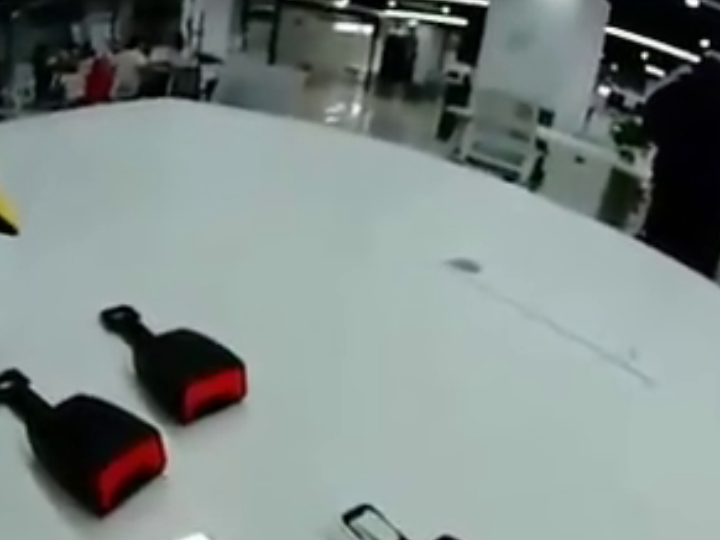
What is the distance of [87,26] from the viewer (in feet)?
17.751

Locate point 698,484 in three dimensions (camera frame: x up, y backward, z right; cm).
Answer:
(-15.2, -34.0, 28.5)

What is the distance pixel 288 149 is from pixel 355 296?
663 millimetres

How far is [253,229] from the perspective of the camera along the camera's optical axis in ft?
2.056

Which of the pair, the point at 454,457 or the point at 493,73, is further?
the point at 493,73

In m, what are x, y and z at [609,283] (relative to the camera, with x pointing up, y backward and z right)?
(-0.002, -0.713, 0.365)

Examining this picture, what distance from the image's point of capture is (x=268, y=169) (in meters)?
0.905

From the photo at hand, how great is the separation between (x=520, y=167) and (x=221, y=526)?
296.8 cm

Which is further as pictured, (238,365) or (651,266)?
(651,266)

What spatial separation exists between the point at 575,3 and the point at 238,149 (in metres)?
5.298

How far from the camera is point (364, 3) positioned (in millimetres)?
6288

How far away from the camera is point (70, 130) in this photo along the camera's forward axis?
1.147 metres

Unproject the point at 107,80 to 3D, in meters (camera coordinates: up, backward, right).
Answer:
(2.133, -4.831, -2.509)

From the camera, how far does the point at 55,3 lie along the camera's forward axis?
16.564ft

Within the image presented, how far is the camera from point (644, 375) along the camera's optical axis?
18.91 inches

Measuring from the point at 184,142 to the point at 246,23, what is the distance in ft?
18.084

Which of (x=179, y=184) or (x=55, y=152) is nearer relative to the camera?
(x=179, y=184)

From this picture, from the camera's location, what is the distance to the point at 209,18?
18.780ft

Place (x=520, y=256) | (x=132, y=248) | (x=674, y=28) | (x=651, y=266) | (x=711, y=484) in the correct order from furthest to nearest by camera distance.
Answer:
(x=674, y=28) → (x=651, y=266) → (x=520, y=256) → (x=132, y=248) → (x=711, y=484)

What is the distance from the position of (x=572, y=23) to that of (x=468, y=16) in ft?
4.334

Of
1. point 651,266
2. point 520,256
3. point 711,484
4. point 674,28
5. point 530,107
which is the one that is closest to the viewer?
point 711,484

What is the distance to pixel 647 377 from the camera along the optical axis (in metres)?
0.478

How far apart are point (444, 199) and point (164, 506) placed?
29.70 inches
